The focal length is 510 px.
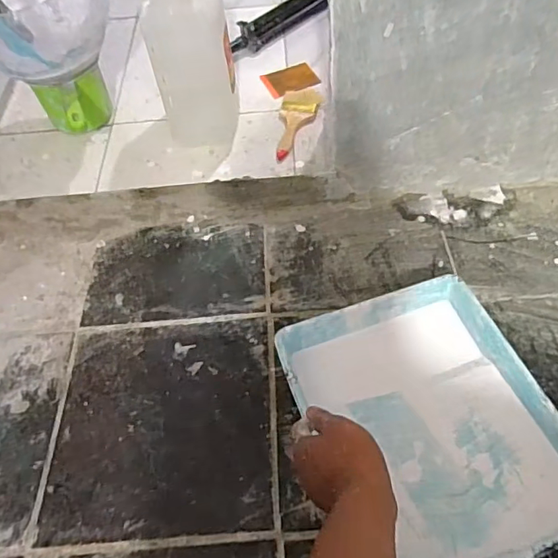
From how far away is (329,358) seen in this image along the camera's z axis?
71.1 centimetres

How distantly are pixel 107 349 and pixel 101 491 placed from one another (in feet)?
0.669

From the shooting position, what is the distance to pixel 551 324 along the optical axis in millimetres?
764

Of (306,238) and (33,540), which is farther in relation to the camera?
(306,238)

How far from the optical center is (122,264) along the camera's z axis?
0.887 metres

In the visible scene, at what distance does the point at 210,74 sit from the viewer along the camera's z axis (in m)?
0.808

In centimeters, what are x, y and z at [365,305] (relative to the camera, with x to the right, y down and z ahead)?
(12.4, 3.6, 73.8)

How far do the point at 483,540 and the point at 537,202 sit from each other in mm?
577

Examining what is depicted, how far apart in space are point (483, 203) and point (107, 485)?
74.6 cm

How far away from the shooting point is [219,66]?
0.806m

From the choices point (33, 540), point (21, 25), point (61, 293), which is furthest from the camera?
point (61, 293)

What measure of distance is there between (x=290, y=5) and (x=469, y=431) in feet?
3.113

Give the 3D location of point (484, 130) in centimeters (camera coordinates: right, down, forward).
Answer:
(32.9, -23.8, 80.3)

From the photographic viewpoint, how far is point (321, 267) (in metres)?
0.851

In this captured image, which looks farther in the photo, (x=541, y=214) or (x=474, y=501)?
(x=541, y=214)

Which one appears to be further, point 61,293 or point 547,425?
point 61,293

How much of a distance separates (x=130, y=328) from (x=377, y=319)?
383 millimetres

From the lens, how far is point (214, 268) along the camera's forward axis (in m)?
0.869

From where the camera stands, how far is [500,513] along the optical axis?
58.7cm

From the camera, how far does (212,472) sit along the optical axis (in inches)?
26.69

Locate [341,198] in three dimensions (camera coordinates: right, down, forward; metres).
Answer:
(0.114, -0.146, 0.919)

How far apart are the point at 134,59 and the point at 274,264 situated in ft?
1.966

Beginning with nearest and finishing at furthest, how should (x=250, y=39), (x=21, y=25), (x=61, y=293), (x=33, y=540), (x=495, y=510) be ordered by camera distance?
(x=495, y=510)
(x=33, y=540)
(x=21, y=25)
(x=61, y=293)
(x=250, y=39)
